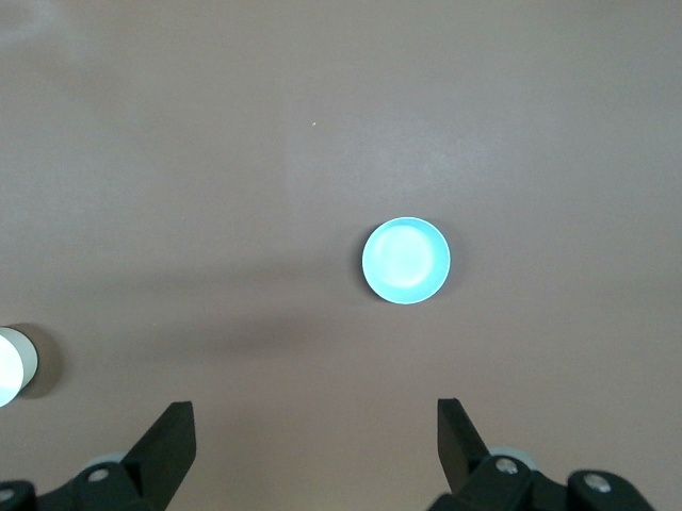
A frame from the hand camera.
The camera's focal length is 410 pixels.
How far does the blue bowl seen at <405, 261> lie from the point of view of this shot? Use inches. I'd estimate 23.7 in.
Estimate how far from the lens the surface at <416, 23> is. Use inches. Roughly 22.2 in.
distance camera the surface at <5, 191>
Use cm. Close to 59.1 cm.
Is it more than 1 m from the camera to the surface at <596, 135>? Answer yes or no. No
